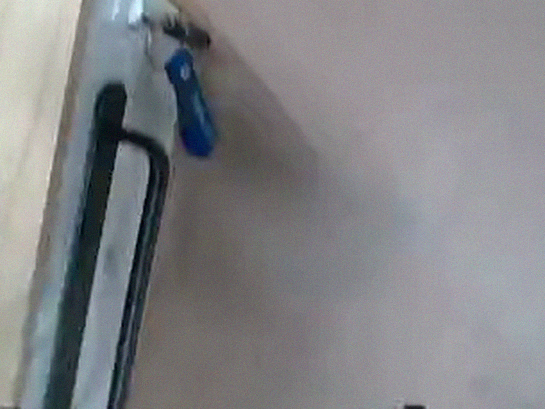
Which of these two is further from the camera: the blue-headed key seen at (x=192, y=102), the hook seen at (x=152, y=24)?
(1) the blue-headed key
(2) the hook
(1)
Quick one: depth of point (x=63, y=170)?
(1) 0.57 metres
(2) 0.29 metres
(2)
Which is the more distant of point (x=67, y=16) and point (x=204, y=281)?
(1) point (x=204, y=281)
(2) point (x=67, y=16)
(1)
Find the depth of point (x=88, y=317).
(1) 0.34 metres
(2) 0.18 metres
(1)
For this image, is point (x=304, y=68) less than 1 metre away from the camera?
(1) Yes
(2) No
(1)
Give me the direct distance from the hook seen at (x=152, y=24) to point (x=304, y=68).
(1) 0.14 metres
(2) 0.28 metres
(1)
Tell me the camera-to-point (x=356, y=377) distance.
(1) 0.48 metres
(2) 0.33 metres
(1)
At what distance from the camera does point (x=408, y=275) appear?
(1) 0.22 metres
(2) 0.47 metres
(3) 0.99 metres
(2)
